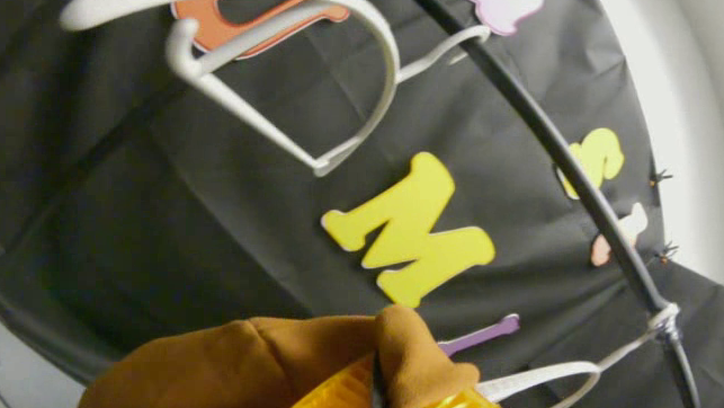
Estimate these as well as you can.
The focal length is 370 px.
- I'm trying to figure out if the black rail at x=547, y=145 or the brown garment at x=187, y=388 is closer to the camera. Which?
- The brown garment.
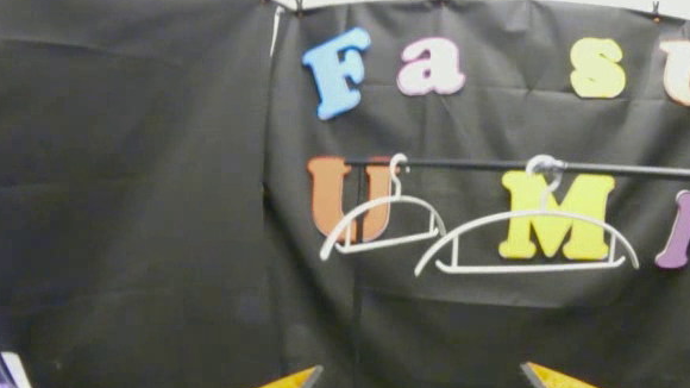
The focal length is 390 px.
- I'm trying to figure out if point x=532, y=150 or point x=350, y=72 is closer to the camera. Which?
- Point x=532, y=150.
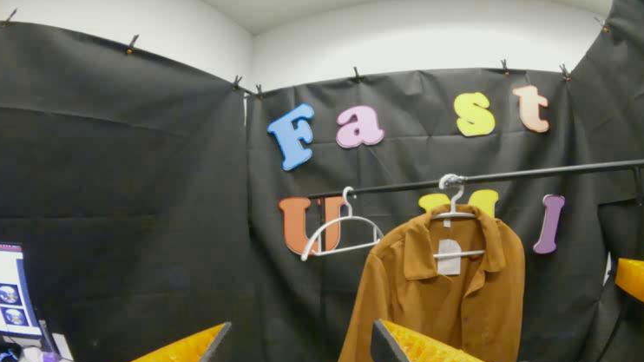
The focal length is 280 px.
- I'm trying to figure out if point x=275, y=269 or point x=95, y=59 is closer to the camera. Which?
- Point x=95, y=59.
